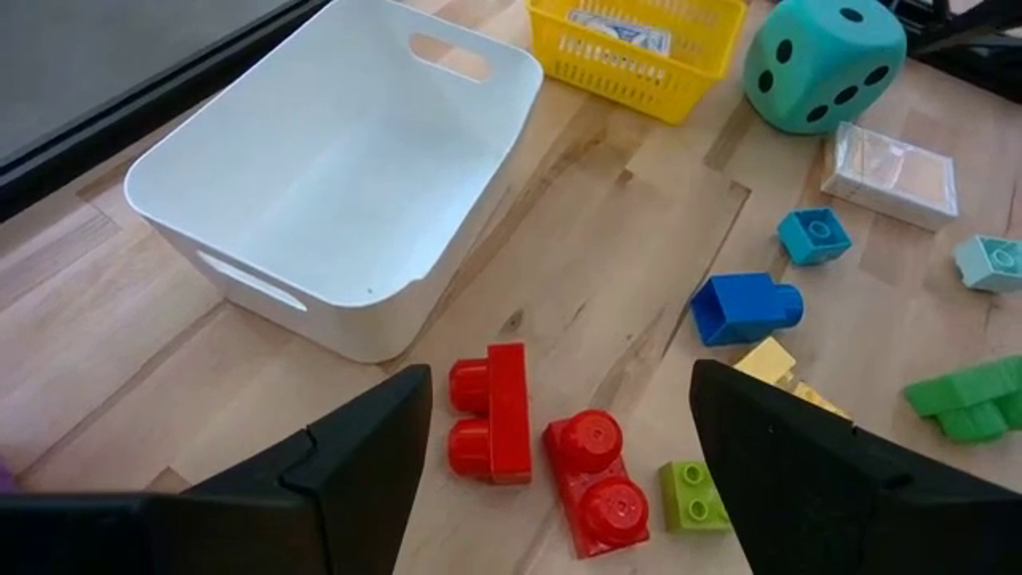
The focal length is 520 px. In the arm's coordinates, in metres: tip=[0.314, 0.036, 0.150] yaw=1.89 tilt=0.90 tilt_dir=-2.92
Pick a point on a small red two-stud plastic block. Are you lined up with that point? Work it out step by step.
Small red two-stud plastic block: at (487, 441)
Where the gripper would land if lowered vertically: (495, 508)
Gap right in the picture ≈ -0.007 m
Gap up in the picture ≈ 0.024 m
Picture right, in the arm's axes = (cos(yaw), sin(yaw)) = (cos(1.89), sin(1.89)) = (-0.314, 0.949)
Picture up, in the arm's axes = (-sin(yaw), cos(yaw)) = (-0.949, -0.314)
Move = gap right × picture right + gap up × picture up = -0.007 × (-0.314, 0.949) + 0.024 × (-0.949, -0.314) = (-0.021, -0.014) m
Goal = tip + move = (0.314, 0.036) + (-0.021, -0.014) = (0.293, 0.022) m
Length of the move = √((-0.021)² + (-0.014)²) = 0.025 m
Lined up (within 0.02 m)? 0.025 ≥ 0.02, so no
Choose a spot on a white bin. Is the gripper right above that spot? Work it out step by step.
White bin: at (316, 189)
Where the gripper would land if lowered vertically: (495, 508)
Gap right in the picture ≈ -0.121 m
Gap up in the picture ≈ 0.189 m
Picture right, in the arm's axes = (cos(yaw), sin(yaw)) = (cos(1.89), sin(1.89)) = (-0.314, 0.949)
Picture up, in the arm's axes = (-sin(yaw), cos(yaw)) = (-0.949, -0.314)
Move = gap right × picture right + gap up × picture up = -0.121 × (-0.314, 0.949) + 0.189 × (-0.949, -0.314) = (-0.141, -0.174) m
Goal = tip + move = (0.314, 0.036) + (-0.141, -0.174) = (0.173, -0.138) m
Length of the move = √((-0.141)² + (-0.174)²) = 0.224 m
Lined up (within 0.02 m)? 0.224 ≥ 0.02, so no
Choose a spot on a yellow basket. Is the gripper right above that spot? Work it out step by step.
Yellow basket: at (647, 80)
Where the gripper would land if lowered vertically: (495, 508)
Gap right in the picture ≈ 0.102 m
Gap up in the picture ≈ 0.291 m
Picture right, in the arm's axes = (cos(yaw), sin(yaw)) = (cos(1.89), sin(1.89)) = (-0.314, 0.949)
Picture up, in the arm's axes = (-sin(yaw), cos(yaw)) = (-0.949, -0.314)
Move = gap right × picture right + gap up × picture up = 0.102 × (-0.314, 0.949) + 0.291 × (-0.949, -0.314) = (-0.308, 0.005) m
Goal = tip + move = (0.314, 0.036) + (-0.308, 0.005) = (0.006, 0.041) m
Length of the move = √((-0.308)² + 0.005²) = 0.308 m
Lined up (within 0.02 m)? 0.308 ≥ 0.02, so no
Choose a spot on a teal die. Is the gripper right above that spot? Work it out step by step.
Teal die: at (824, 56)
Where the gripper would land if lowered vertically: (495, 508)
Gap right in the picture ≈ 0.224 m
Gap up in the picture ≈ 0.295 m
Picture right, in the arm's axes = (cos(yaw), sin(yaw)) = (cos(1.89), sin(1.89)) = (-0.314, 0.949)
Picture up, in the arm's axes = (-sin(yaw), cos(yaw)) = (-0.949, -0.314)
Move = gap right × picture right + gap up × picture up = 0.224 × (-0.314, 0.949) + 0.295 × (-0.949, -0.314) = (-0.350, 0.120) m
Goal = tip + move = (0.314, 0.036) + (-0.350, 0.120) = (-0.036, 0.156) m
Length of the move = √((-0.350)² + 0.120²) = 0.370 m
Lined up (within 0.02 m)? 0.370 ≥ 0.02, so no
